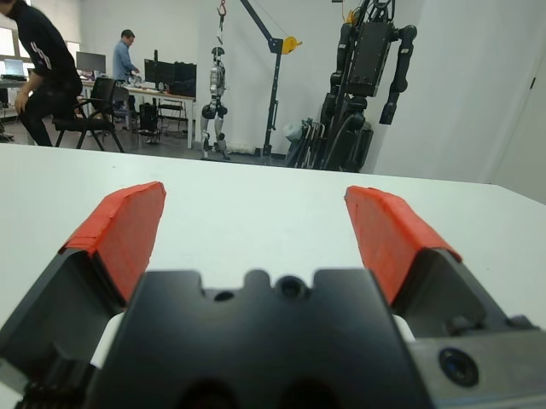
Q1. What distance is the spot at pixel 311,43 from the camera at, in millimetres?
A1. 3518 millimetres.

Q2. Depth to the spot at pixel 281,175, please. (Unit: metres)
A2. 0.595 metres.

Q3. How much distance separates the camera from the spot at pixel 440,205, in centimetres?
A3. 54.5 centimetres.

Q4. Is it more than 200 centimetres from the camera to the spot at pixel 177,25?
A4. Yep.

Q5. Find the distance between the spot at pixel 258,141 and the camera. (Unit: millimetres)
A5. 4004 millimetres.

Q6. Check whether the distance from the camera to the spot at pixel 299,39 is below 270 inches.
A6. Yep.

